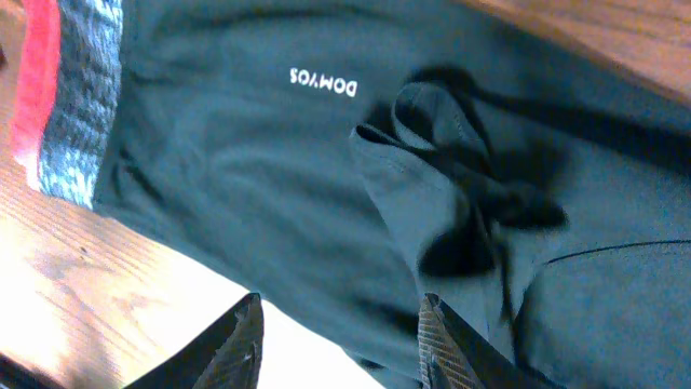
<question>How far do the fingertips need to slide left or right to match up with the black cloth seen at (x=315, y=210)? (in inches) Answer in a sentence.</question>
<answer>The left-right offset of the black cloth seen at (x=315, y=210) with respect to the end effector is 0.7 in left.</answer>
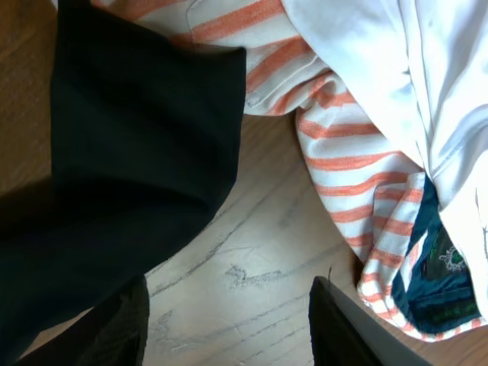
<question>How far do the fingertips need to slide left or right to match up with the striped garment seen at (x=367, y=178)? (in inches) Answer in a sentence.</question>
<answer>The left-right offset of the striped garment seen at (x=367, y=178) with respect to the end effector is 3.5 in right.</answer>
